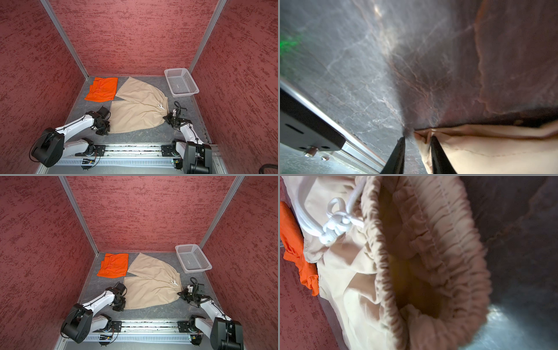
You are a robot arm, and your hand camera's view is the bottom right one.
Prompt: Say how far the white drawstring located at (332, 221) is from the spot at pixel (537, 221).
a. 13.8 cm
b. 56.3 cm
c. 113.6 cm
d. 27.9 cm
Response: a

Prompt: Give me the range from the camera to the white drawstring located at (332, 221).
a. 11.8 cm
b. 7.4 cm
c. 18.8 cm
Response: a

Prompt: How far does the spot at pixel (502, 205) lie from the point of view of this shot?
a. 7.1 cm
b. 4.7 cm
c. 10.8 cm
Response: a

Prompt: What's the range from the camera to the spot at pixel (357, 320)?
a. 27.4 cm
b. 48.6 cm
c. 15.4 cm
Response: c

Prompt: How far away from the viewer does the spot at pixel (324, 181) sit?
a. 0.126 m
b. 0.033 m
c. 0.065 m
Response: a

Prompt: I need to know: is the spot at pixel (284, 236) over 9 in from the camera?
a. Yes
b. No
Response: a

